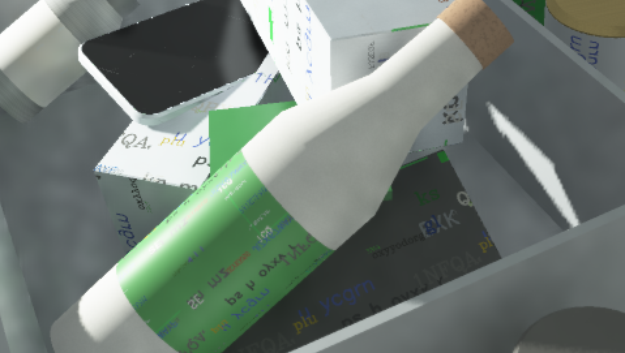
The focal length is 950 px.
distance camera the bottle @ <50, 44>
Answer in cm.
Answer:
56.1 centimetres
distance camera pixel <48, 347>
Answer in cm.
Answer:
52.3 centimetres
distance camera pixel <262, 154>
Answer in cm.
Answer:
39.1 centimetres
